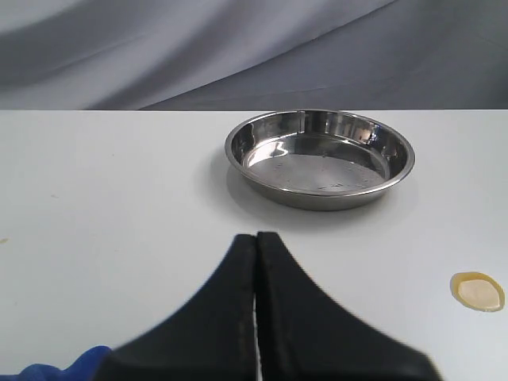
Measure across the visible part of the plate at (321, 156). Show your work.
True size ≈ 22.1 cm
Edges: (228, 160), (414, 160)
Apparent size = 414 - 228 = 186 px
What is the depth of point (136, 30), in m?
1.033
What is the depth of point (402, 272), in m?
0.364
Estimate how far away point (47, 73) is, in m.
1.068
